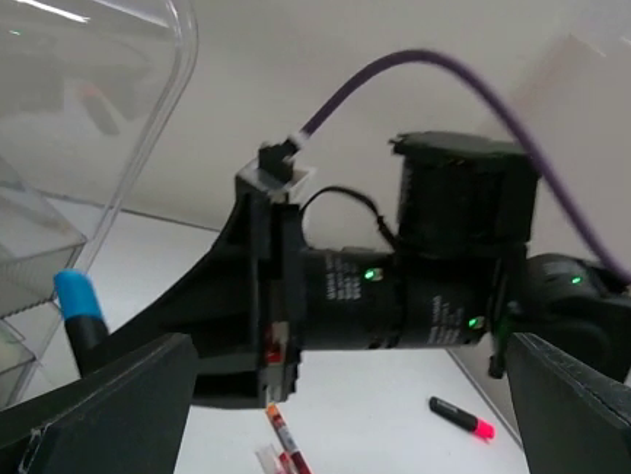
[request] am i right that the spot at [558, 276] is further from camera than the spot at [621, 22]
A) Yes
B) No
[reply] B
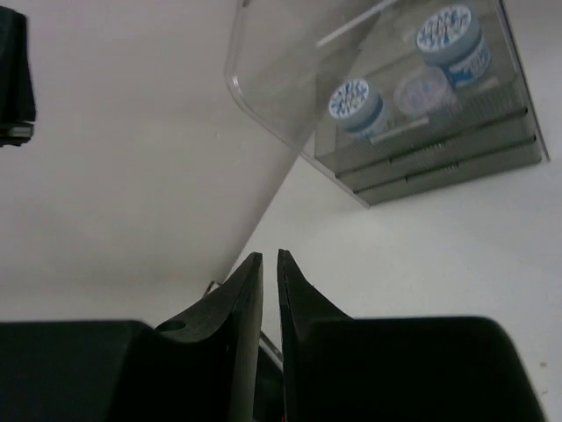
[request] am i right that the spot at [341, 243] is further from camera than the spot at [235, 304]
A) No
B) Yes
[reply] B
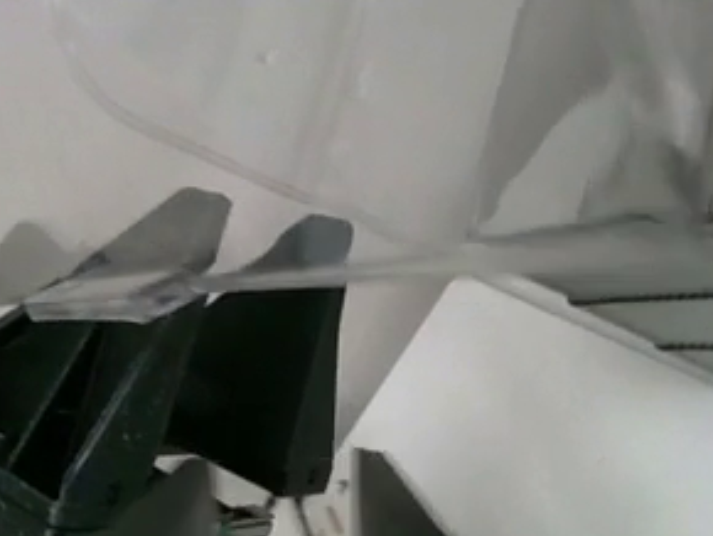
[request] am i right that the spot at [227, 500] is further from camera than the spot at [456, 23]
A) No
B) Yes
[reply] A
